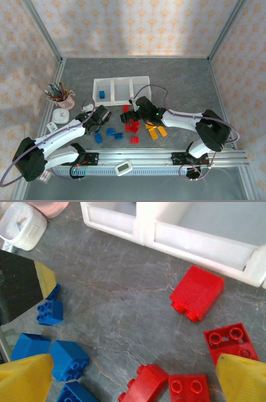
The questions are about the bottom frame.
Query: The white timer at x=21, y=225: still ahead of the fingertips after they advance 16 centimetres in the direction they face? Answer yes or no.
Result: Yes
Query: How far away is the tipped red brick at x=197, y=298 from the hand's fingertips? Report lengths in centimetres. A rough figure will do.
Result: 8 centimetres in a straight line.
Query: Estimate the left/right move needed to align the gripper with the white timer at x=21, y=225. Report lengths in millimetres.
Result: Just about 241 millimetres left.
